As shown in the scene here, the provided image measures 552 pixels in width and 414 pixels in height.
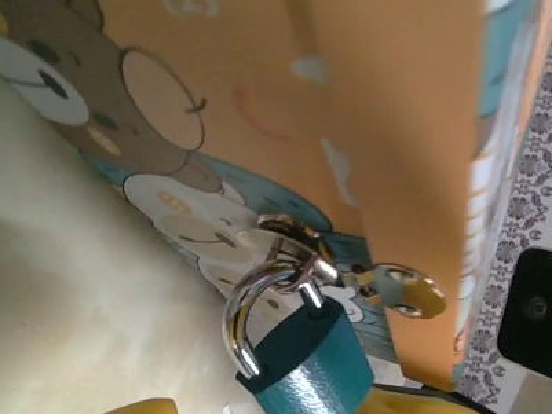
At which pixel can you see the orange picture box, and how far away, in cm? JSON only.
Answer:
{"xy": [380, 62], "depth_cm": 5.1}

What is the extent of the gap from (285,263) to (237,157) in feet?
0.088

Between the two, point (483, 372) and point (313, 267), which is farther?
point (483, 372)

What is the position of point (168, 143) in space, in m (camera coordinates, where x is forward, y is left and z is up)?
(0.085, 0.017, 0.010)

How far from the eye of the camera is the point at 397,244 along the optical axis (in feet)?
0.270

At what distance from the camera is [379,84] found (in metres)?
0.054

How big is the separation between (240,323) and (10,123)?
52 mm

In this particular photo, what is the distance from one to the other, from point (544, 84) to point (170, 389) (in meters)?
0.725

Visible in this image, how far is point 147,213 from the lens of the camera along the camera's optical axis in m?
0.122

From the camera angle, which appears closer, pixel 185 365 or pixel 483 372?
pixel 185 365

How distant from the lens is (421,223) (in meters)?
0.074

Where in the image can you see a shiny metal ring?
(287,238)

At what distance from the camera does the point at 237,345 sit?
0.325 ft

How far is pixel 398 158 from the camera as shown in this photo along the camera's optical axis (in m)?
0.063

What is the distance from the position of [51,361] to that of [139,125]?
5.7cm

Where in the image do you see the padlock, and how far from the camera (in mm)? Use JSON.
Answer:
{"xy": [306, 372], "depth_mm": 100}

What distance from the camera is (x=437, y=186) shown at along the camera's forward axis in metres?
0.065

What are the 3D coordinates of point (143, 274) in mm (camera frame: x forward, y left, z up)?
(131, 32, -16)

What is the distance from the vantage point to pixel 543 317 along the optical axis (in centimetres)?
18.0

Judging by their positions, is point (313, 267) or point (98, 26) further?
point (313, 267)
